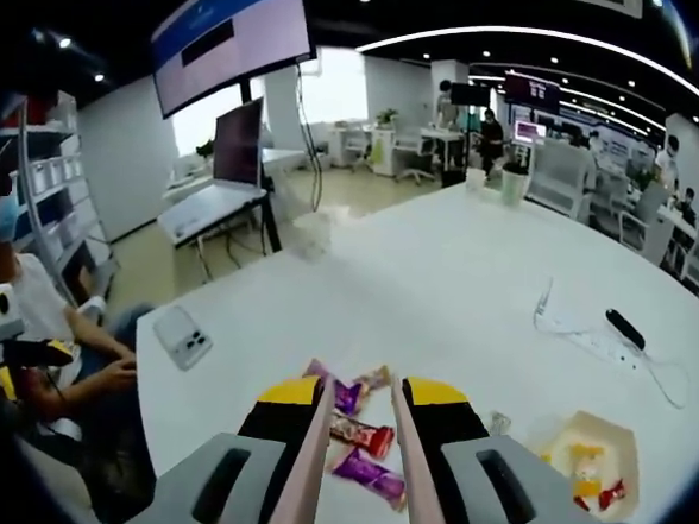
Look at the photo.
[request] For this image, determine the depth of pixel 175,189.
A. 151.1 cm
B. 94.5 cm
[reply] A.
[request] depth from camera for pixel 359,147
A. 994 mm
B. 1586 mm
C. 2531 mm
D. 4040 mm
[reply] D.
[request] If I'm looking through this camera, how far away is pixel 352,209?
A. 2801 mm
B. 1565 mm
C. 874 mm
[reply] A.
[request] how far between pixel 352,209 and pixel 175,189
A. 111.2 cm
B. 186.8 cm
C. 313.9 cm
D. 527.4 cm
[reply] B.
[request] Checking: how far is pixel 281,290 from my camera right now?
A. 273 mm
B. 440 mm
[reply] B.
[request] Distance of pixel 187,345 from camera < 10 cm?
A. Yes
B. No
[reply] B.
